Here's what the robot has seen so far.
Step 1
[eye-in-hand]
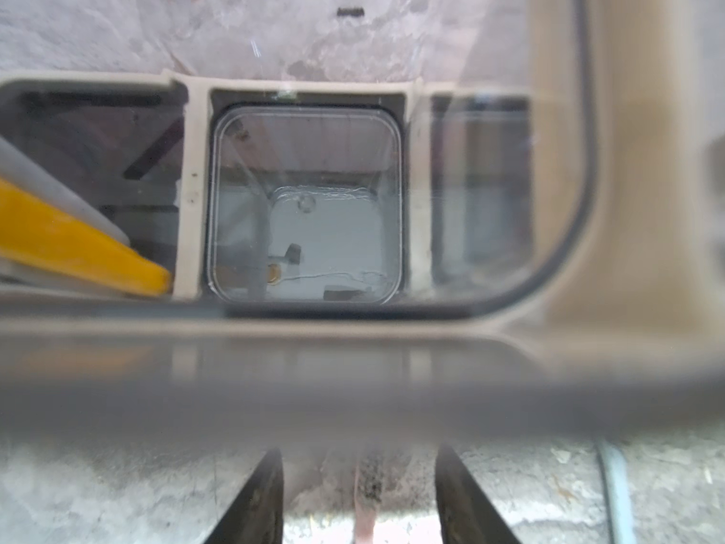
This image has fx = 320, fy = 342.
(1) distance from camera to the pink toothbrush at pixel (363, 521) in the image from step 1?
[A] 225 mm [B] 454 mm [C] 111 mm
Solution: [C]
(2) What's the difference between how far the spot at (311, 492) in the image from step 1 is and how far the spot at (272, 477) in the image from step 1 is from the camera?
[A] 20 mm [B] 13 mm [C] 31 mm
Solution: [C]
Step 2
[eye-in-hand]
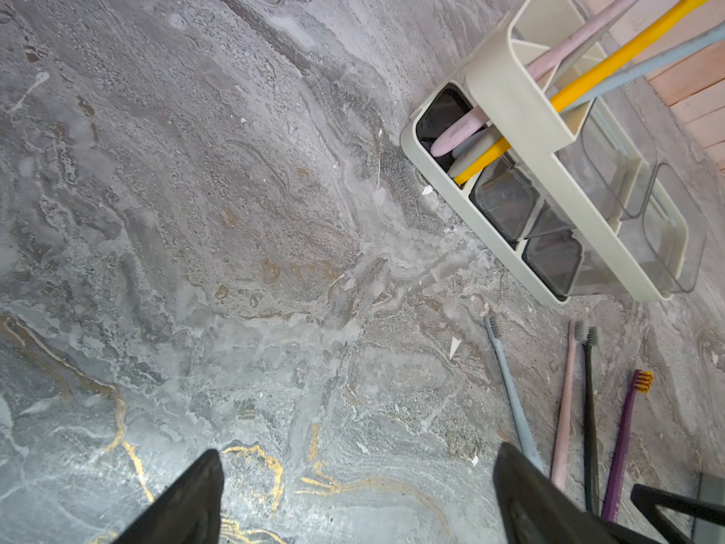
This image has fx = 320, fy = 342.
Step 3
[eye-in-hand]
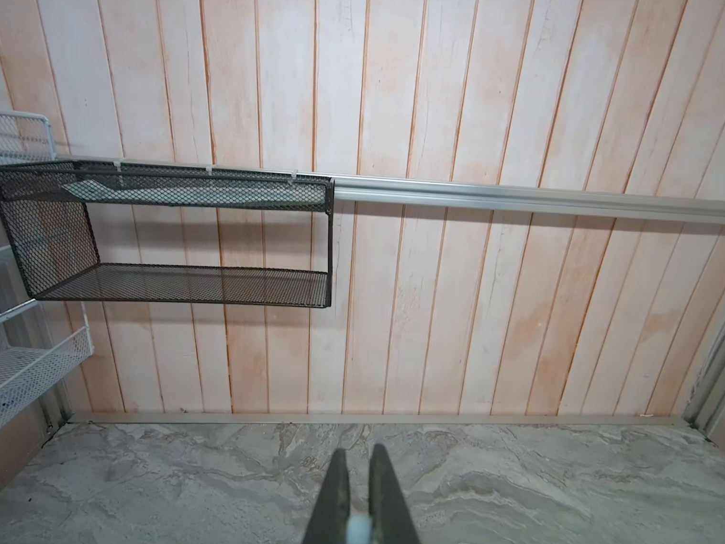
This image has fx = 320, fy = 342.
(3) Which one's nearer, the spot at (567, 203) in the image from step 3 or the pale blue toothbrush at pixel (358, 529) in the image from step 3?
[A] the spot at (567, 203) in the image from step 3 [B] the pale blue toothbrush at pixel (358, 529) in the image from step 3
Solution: [B]
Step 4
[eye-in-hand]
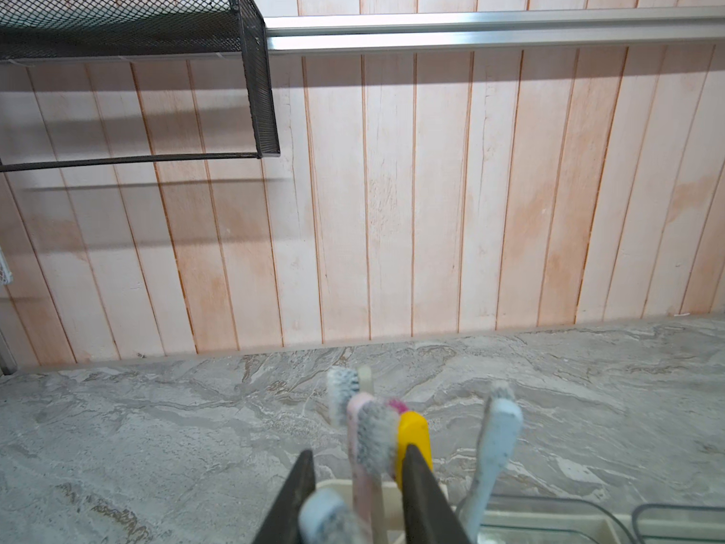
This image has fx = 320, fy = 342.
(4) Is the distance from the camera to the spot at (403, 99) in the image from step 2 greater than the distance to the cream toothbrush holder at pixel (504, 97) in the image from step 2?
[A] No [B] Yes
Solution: [B]
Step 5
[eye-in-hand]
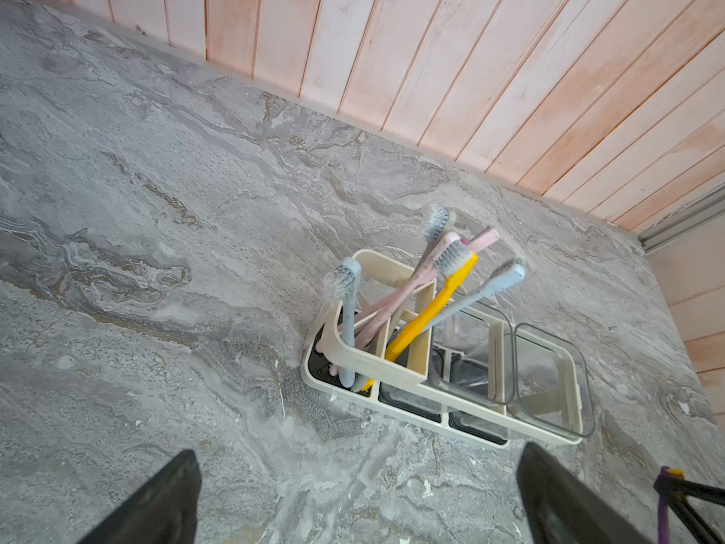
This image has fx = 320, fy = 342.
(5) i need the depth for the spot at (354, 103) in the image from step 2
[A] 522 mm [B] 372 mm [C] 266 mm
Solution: [C]
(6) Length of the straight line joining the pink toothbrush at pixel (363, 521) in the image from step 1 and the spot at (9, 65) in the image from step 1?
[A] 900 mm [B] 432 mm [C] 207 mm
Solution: [C]
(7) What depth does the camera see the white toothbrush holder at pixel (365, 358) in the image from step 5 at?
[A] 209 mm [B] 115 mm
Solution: [A]
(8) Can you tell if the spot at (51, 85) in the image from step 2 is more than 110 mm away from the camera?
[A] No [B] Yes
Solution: [B]
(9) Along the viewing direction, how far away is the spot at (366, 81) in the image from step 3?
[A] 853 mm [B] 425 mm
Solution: [B]
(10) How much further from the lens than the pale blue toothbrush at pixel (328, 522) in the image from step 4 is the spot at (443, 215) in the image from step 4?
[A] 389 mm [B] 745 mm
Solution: [A]
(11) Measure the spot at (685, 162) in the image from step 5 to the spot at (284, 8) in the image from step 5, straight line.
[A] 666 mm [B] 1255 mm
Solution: [A]
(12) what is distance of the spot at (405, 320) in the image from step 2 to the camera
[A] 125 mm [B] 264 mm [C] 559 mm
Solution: [B]
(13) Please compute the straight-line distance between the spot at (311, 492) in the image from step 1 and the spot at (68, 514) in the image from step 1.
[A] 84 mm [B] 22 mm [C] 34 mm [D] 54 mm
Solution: [A]
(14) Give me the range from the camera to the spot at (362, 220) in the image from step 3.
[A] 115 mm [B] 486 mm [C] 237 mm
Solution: [B]
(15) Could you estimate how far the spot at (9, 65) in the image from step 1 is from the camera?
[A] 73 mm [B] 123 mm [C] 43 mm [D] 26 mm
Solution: [B]
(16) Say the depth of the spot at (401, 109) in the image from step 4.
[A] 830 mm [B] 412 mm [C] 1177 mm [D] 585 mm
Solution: [B]
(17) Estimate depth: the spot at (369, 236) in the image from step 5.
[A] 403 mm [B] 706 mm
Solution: [A]
